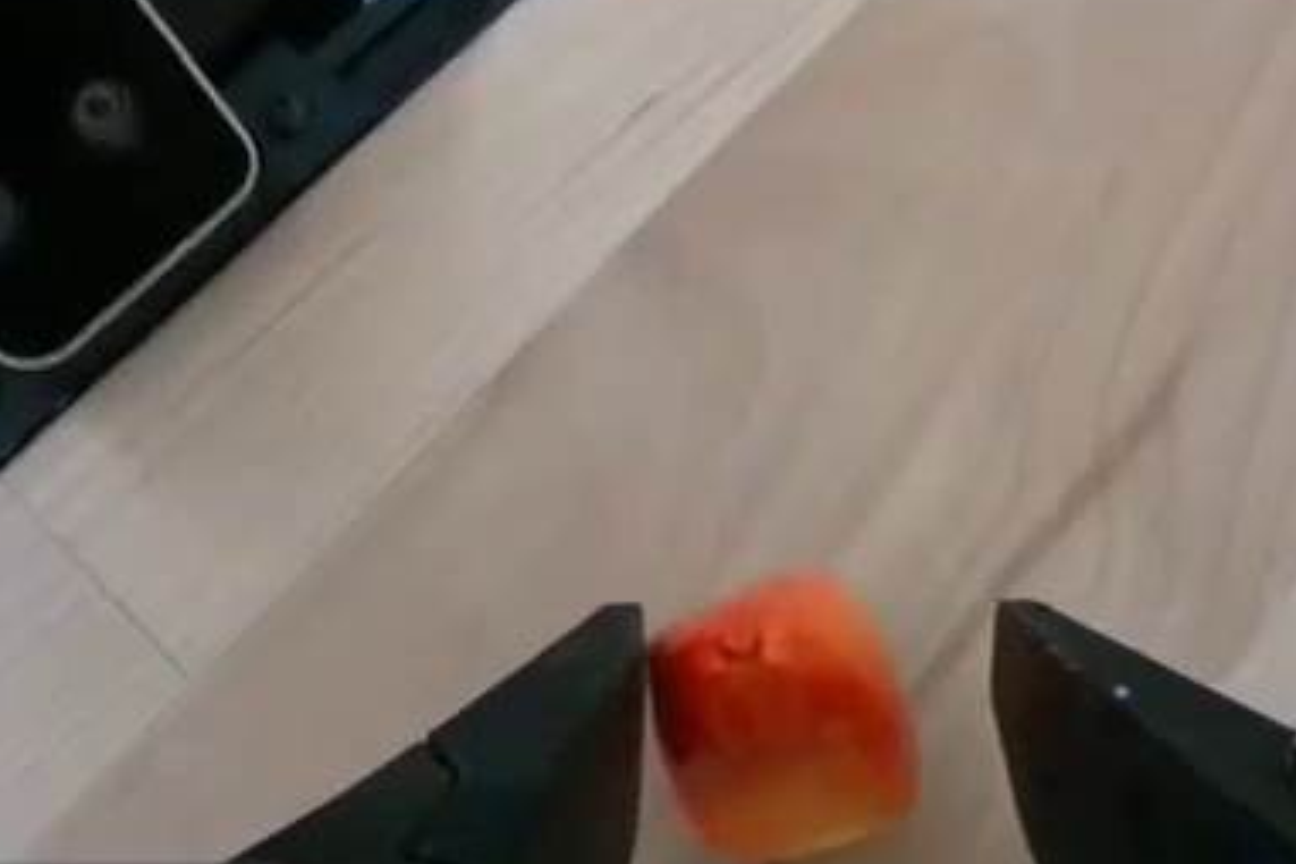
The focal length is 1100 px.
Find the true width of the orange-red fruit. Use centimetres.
The true width of the orange-red fruit is 2.3 cm.
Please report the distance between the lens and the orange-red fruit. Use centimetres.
From where the picture was taken, the orange-red fruit is about 9.7 cm away.
